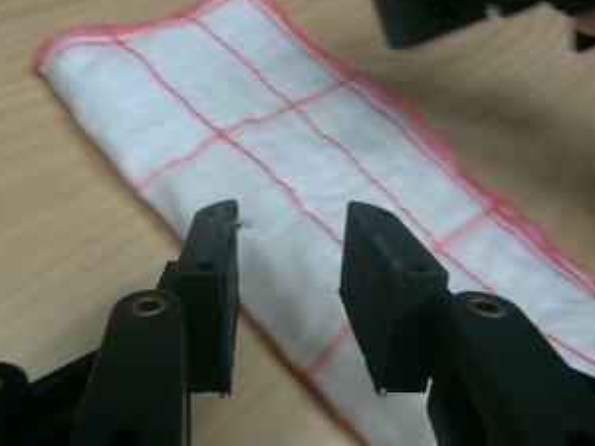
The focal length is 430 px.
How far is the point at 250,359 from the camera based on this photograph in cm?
14.1

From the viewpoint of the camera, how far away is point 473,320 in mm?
69

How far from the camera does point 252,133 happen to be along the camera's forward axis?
183mm

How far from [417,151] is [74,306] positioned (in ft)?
0.53

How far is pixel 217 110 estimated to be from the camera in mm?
186

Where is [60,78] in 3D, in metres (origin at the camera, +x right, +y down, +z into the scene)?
(-0.102, -0.062, 0.175)

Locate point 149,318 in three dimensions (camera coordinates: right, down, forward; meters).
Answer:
(-0.024, 0.015, 0.066)

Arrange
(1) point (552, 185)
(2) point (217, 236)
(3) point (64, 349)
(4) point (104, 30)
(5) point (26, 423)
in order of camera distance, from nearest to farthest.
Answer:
(5) point (26, 423) → (2) point (217, 236) → (3) point (64, 349) → (4) point (104, 30) → (1) point (552, 185)

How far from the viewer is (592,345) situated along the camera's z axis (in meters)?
0.18

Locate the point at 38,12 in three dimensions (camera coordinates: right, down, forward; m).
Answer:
(-0.136, -0.111, 0.211)

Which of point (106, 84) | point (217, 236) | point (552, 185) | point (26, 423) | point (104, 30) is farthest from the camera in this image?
point (552, 185)

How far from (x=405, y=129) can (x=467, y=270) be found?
2.94 inches

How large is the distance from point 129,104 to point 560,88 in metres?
0.28

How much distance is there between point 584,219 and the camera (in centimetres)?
22.8

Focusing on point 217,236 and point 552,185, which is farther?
point 552,185

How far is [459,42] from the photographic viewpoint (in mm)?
304

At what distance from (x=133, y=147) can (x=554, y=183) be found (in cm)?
21.2

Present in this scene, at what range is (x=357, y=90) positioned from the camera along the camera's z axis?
226 millimetres

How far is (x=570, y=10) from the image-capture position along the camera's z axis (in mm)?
150

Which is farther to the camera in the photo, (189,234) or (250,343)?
(250,343)

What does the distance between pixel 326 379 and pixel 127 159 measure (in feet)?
0.35

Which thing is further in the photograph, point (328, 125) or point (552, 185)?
point (552, 185)

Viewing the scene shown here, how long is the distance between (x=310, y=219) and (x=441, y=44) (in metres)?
0.20
